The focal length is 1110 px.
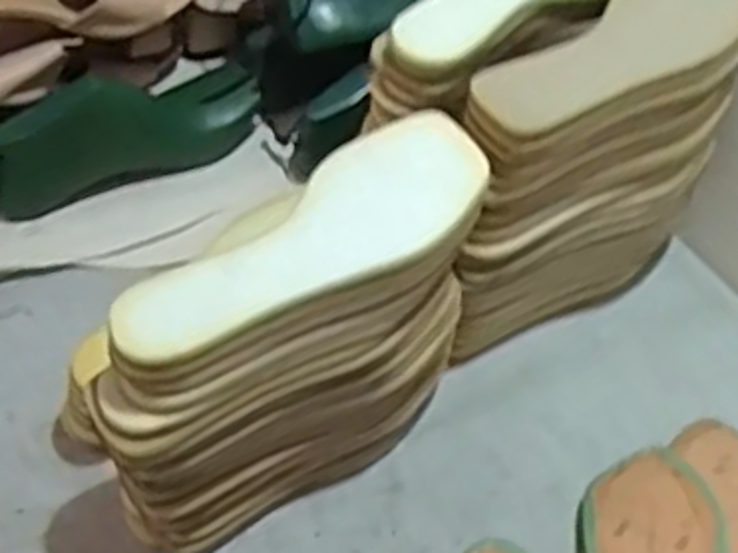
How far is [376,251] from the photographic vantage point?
606 millimetres

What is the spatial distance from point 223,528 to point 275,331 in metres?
0.170

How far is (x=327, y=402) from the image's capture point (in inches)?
26.40

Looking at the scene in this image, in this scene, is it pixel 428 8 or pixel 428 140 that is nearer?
pixel 428 140

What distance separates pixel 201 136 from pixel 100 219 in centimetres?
11.2

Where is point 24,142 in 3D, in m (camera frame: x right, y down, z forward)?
(-0.262, -0.102, 0.823)

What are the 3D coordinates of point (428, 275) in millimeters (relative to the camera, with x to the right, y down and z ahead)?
(34, -1, 649)

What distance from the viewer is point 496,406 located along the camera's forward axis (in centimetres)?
81.1

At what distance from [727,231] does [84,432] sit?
0.514 metres

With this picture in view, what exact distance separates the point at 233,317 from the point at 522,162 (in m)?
0.212

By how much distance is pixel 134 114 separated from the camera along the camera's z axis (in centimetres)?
86.9

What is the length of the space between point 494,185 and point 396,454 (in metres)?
0.211

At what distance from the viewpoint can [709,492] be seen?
0.713 meters

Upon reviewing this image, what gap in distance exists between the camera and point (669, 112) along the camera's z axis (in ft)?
2.426

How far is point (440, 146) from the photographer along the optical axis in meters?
0.650

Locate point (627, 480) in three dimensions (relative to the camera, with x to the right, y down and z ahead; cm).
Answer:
(16.9, 13.3, 74.1)

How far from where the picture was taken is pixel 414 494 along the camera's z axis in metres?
0.763

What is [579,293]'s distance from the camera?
2.787ft

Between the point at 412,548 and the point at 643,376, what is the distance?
22.9 cm
